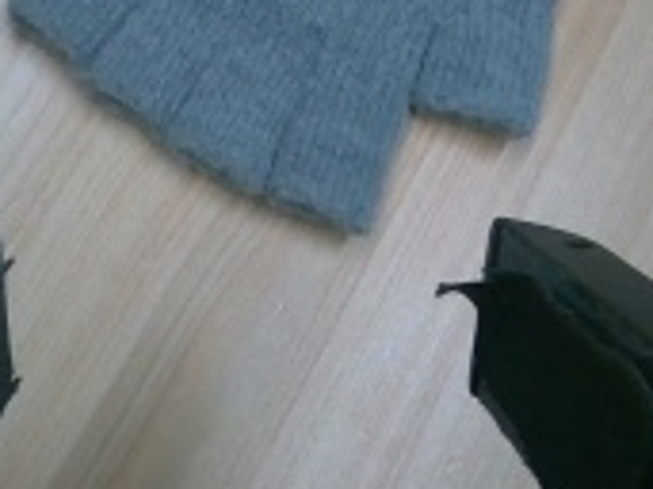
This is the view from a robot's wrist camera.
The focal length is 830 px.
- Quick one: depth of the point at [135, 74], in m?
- ~0.183 m
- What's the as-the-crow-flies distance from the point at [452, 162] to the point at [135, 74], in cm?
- ~7.6 cm
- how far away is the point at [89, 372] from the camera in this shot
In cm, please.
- ~16.6 cm
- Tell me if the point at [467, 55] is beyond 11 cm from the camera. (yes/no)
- Yes
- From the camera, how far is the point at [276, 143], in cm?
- ~18.9 cm
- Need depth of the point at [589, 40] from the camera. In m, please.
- ~0.220 m
